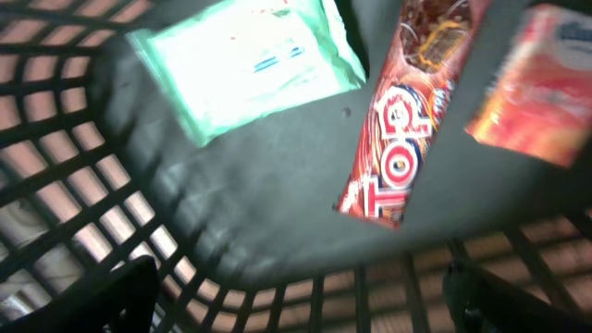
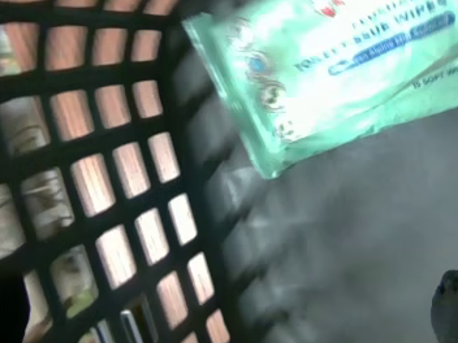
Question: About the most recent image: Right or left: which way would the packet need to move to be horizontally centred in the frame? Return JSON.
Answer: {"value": "left"}

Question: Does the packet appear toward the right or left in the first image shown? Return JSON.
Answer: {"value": "right"}

